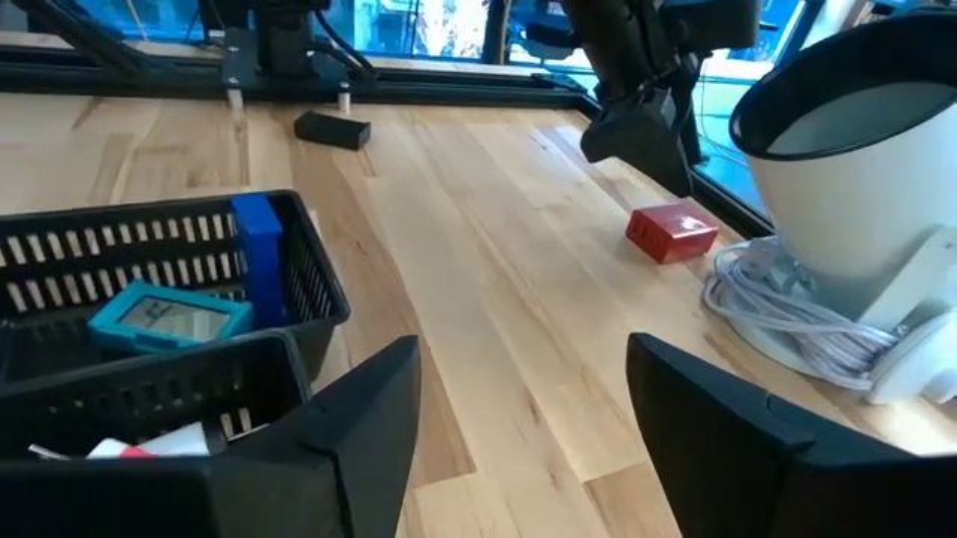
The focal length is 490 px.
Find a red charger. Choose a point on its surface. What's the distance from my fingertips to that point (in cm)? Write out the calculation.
Where the fingertips would meet: pixel (535, 351), depth ~ 10.9 cm
Red charger: pixel (673, 232), depth ~ 36.8 cm
Forward = object depth - fingertip depth = 36.8 - 10.9 = 25.9 cm
Right of the fingertips ~ 13.0 cm
Down from the fingertips ~ -4.6 cm
Straight-line distance = sqrt(forward**2 + right**2 + down**2) = sqrt(25.9**2 + 13.0**2 + (-4.6)**2) = 29.3 cm
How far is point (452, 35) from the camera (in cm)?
317.0
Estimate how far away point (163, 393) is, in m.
0.172
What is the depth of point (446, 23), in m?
3.121
